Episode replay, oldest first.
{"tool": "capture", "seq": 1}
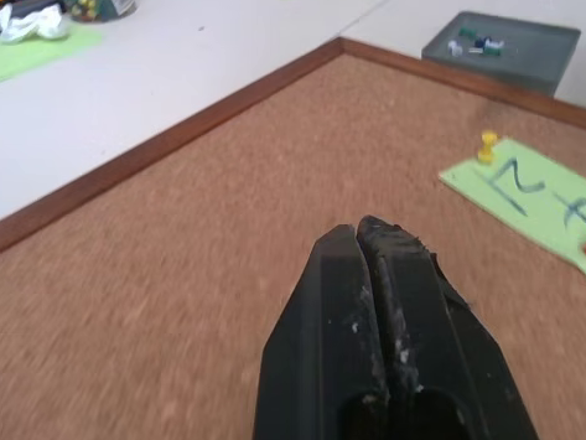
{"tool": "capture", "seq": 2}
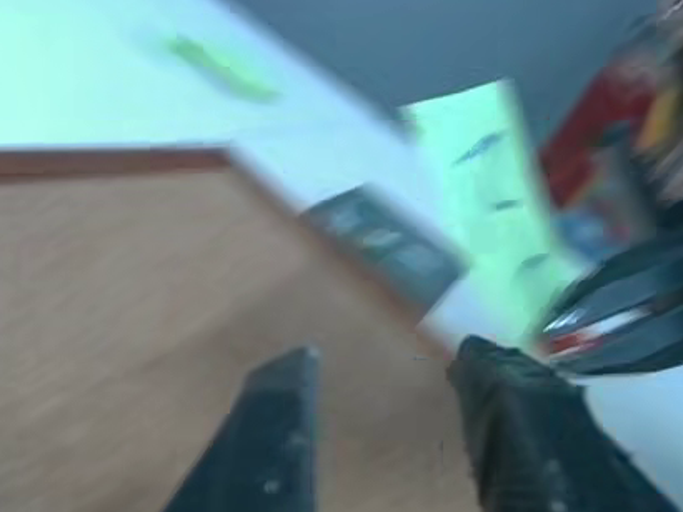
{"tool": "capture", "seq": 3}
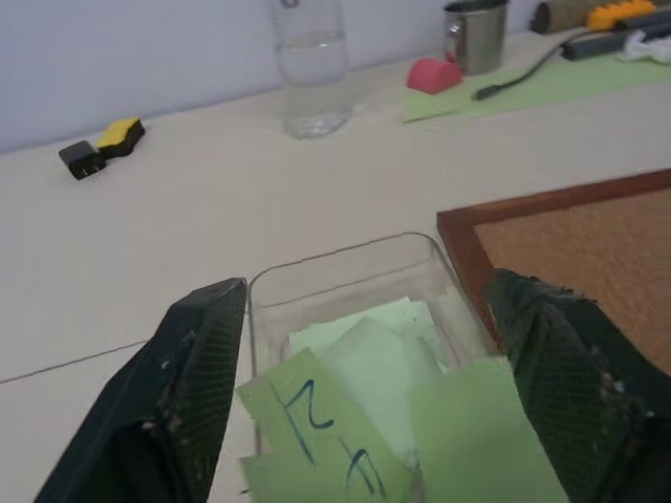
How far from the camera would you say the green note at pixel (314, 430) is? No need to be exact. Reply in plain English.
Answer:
Somewhere near 7 inches.
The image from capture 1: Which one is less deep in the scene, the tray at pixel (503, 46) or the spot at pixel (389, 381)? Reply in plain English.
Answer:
The spot at pixel (389, 381), by the look of it.
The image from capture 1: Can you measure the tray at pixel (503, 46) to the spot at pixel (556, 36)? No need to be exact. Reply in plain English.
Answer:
I'd say 2 inches.
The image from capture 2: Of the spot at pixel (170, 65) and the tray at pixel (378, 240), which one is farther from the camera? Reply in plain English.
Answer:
The spot at pixel (170, 65), by depth.
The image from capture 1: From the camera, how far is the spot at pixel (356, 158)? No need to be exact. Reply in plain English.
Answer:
Roughly 10 inches.
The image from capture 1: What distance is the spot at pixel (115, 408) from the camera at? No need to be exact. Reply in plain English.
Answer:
Estimated at 6 inches.
